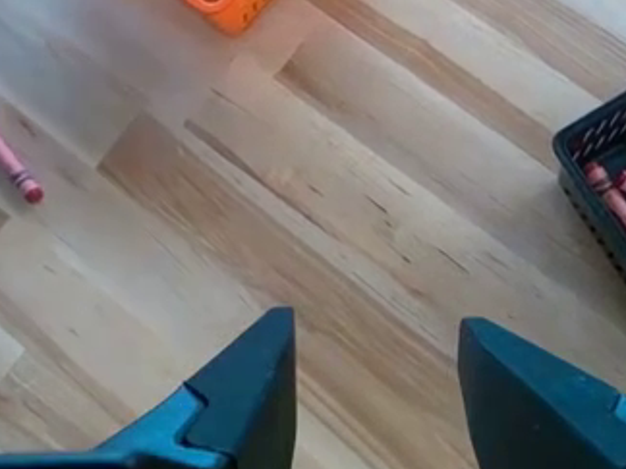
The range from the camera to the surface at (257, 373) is 0.080 m.
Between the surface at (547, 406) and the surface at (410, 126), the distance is 0.248 m.
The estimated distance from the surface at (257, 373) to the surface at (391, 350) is 0.221 m.
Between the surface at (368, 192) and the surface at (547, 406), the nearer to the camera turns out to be the surface at (547, 406).
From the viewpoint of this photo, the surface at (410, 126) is 0.309 m away.
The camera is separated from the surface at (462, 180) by 0.303 m.
